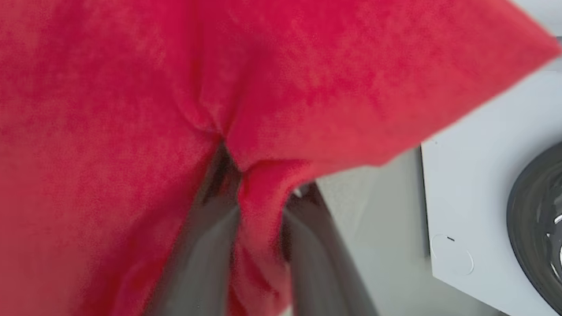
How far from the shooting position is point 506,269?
0.864 metres

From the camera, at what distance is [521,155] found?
2.513ft

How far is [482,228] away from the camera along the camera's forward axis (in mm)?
856

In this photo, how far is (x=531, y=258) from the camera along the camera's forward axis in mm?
841

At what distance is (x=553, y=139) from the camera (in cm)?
71.4

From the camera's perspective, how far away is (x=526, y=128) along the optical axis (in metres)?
0.723

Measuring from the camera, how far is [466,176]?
815mm
